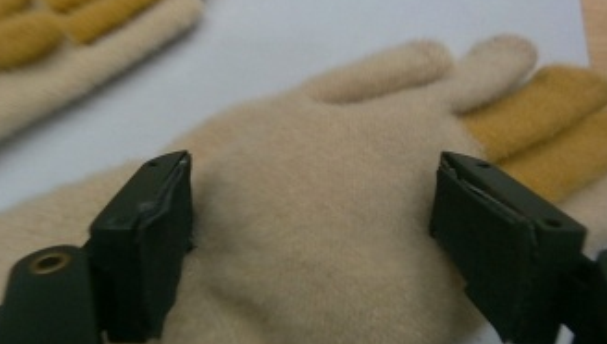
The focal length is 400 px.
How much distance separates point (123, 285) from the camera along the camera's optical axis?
0.065m

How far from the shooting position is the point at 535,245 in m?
0.069

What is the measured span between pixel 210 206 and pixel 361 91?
0.066 metres

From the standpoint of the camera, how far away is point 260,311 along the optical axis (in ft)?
0.291

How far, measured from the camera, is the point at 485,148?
4.74 inches

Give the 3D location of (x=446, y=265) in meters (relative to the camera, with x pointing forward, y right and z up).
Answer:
(0.097, 0.033, -0.022)

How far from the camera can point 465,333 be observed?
94 mm

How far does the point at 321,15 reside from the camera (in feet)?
0.567

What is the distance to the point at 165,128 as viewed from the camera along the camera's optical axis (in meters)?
0.136

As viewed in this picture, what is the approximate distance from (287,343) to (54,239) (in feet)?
0.197

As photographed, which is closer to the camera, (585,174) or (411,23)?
(585,174)

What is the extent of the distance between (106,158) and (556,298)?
0.124m

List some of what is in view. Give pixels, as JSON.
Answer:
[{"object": "cream glove", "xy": [322, 213]}]

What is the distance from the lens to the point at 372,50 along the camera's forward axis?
0.550 feet

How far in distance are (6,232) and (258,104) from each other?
78 mm

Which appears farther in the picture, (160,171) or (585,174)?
(585,174)

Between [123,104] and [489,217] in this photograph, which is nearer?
[489,217]

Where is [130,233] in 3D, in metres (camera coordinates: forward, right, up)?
(0.063, -0.028, -0.010)
